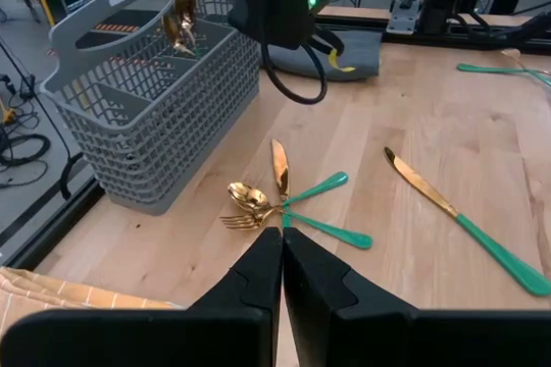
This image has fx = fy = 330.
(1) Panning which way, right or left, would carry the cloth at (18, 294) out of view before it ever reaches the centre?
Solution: Right.
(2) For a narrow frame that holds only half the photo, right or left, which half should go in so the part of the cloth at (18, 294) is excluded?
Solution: Right.
